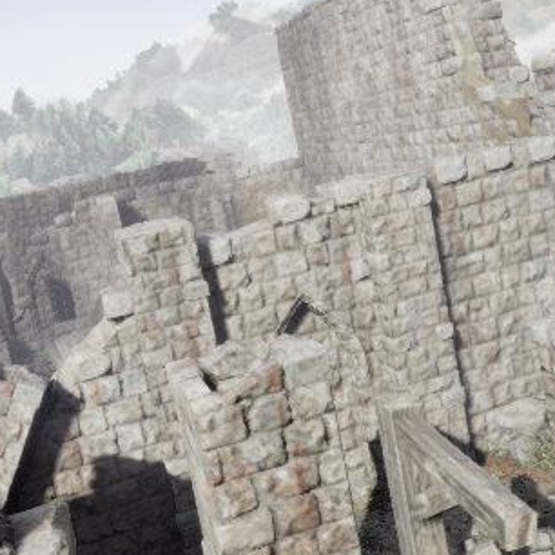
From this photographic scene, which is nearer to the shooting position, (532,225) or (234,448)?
(234,448)

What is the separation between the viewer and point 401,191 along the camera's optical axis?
37.2 ft

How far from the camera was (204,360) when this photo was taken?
21.1 ft

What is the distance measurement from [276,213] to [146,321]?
3153mm

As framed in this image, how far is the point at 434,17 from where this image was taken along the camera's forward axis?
16.4m

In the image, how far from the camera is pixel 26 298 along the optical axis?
2269cm

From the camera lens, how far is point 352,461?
12.6m

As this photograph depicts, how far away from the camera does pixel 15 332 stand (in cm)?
2312

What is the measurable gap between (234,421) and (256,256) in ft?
18.8

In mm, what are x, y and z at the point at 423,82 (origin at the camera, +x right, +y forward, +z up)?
(4357, 17715, 5974)

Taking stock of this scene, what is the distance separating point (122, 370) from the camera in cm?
1032

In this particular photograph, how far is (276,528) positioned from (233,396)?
132 cm

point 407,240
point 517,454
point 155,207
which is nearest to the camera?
point 407,240

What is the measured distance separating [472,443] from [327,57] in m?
15.3

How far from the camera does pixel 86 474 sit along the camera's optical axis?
34.1ft

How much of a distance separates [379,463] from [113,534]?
5.30 m

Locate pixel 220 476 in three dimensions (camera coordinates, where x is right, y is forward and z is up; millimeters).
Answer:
(-544, 5418, -1721)

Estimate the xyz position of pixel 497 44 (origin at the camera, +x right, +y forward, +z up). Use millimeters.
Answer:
(6293, 17022, 6804)

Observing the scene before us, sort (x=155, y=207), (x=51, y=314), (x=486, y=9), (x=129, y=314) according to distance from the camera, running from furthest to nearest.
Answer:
(x=51, y=314)
(x=155, y=207)
(x=486, y=9)
(x=129, y=314)

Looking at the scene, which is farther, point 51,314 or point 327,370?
point 51,314

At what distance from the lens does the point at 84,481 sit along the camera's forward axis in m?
10.4

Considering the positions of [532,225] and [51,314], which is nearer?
[532,225]

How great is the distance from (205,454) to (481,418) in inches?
366
